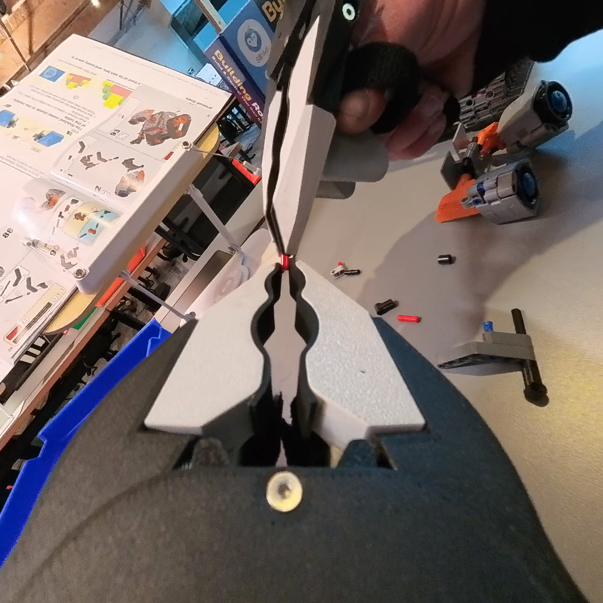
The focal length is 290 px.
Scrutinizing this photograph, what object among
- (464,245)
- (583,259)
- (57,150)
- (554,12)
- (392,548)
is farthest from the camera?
(57,150)

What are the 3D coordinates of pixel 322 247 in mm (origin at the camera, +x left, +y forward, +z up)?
(-25, 360, 69)

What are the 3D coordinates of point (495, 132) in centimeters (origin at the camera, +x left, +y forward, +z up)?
(-15.6, 23.7, 13.7)

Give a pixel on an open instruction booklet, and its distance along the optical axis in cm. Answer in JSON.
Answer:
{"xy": [56, 180], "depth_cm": 32.7}

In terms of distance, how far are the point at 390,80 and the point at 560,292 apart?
15.6 cm

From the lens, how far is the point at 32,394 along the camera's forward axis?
1.525 metres

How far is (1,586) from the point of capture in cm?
4.2

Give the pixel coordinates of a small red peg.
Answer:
(284,261)

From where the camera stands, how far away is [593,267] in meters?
0.176

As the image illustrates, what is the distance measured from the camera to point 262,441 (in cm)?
23.9

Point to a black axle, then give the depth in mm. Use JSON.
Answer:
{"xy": [519, 323], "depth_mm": 178}

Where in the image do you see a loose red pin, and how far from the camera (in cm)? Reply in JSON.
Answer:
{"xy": [408, 318], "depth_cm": 22.6}

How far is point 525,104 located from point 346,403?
10.69 inches

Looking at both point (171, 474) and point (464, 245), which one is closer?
point (171, 474)

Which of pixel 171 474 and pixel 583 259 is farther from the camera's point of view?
pixel 583 259

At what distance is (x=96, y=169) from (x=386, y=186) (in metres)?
0.346

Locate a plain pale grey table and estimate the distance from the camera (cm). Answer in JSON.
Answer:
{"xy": [555, 284], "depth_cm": 18.3}

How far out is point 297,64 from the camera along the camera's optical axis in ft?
0.448

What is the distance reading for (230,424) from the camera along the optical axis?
0.218 ft

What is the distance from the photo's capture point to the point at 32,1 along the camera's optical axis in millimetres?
3976

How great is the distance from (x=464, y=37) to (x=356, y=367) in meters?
0.185

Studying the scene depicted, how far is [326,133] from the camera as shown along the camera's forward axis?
12.6 cm
